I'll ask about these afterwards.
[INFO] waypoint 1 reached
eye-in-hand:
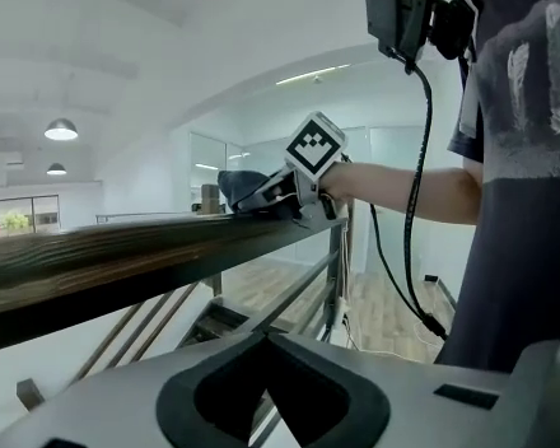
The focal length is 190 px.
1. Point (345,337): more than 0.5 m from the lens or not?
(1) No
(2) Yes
2
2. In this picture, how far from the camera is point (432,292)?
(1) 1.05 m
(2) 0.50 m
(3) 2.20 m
3
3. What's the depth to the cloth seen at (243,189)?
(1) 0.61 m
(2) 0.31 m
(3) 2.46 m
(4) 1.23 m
2
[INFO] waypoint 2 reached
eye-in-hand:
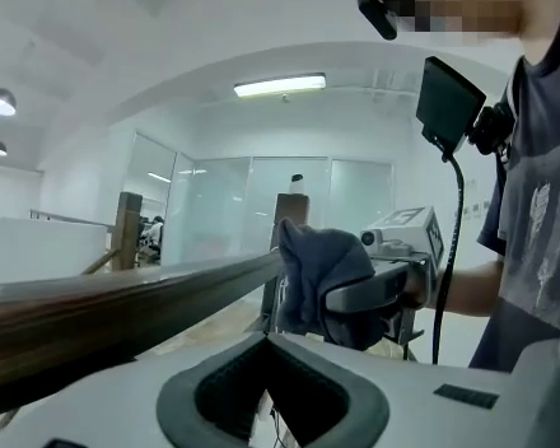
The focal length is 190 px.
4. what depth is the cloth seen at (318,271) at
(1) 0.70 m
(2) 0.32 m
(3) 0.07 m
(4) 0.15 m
4
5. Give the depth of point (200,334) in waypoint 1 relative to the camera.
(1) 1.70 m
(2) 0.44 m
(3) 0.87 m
1
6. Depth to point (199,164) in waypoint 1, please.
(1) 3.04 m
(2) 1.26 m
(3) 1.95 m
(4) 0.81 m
1
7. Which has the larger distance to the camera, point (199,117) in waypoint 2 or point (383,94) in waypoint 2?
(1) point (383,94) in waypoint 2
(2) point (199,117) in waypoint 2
2
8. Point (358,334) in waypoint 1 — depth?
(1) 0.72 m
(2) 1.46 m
2
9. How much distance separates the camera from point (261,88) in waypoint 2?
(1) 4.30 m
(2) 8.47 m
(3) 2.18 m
3
